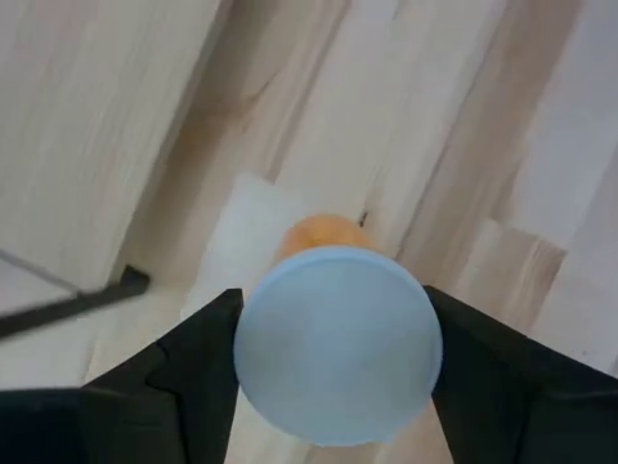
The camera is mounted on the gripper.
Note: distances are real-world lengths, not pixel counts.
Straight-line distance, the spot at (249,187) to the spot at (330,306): 16.3cm.
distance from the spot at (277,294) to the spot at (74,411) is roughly 5.0cm
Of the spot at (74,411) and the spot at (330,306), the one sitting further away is the spot at (330,306).
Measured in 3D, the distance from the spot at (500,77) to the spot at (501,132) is 3.0cm.
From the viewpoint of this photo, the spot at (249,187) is 23.9cm away.
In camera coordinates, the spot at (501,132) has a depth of 23.1cm.
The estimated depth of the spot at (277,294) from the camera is 8.6cm.
